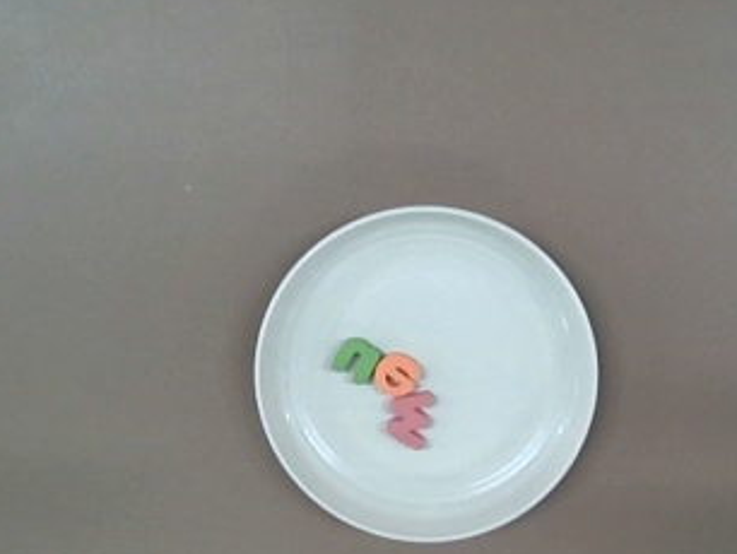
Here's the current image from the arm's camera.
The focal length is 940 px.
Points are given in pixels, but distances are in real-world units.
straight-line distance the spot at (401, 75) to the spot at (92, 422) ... 281 mm.
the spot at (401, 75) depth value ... 546 mm.
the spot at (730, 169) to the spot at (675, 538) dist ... 228 mm.
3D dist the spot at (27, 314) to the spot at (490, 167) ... 291 mm.
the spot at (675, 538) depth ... 555 mm.
